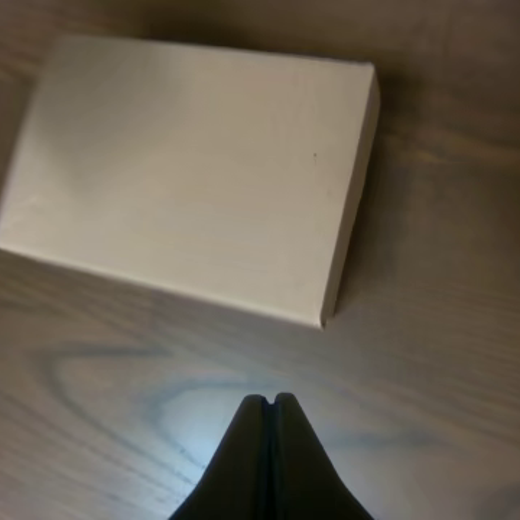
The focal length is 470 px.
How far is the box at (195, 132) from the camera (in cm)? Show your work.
Real size ≈ 13.5 cm
Edge pixels: (158, 287), (216, 47)
Size in the image = √((216 − 158)² + (287 − 47)²) = 247 px
Distance = focal length × real size ÷ size in the image = 470 × 13.5 ÷ 247 = 25.7 cm
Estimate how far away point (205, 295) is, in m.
0.239
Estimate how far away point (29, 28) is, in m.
0.412
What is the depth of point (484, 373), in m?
0.301
